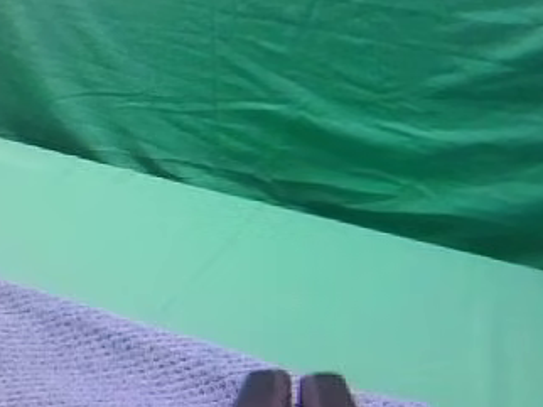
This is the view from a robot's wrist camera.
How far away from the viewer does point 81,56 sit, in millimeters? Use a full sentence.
The camera sees point 81,56 at a depth of 882 millimeters.
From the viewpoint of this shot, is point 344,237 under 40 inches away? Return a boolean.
True
